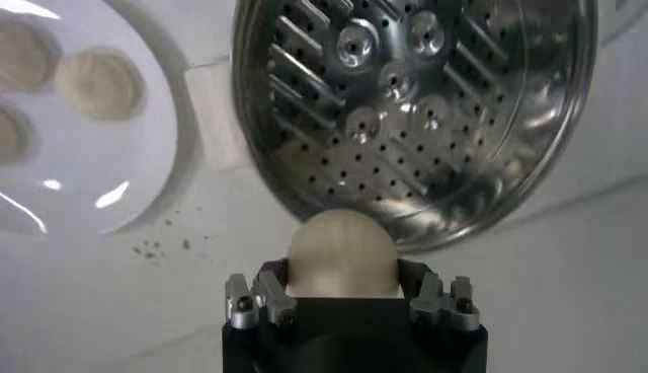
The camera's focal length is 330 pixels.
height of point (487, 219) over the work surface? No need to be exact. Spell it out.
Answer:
Twenty-two centimetres
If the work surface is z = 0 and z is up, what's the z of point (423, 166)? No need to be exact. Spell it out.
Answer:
Fifteen centimetres
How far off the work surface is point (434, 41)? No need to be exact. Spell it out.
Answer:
Fifteen centimetres
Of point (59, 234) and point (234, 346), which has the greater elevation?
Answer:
Point (234, 346)
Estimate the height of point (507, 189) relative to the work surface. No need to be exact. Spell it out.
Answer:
Twenty-one centimetres
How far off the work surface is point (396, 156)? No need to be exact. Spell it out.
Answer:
Fifteen centimetres
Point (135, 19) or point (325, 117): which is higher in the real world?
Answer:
Point (325, 117)
